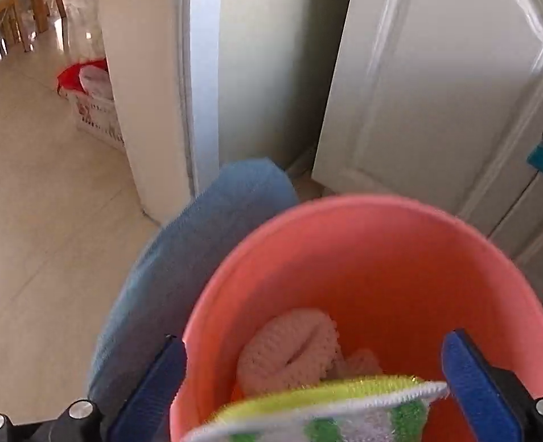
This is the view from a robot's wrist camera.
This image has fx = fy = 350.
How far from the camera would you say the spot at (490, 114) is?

Maybe 45.5 centimetres.

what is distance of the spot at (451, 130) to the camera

Estimated at 52.0 centimetres.

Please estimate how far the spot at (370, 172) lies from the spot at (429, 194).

About 13.0 centimetres.

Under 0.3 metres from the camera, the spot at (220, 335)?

yes

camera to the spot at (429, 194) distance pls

63.0 centimetres.

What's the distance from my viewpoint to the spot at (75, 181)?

Close to 93.2 centimetres.

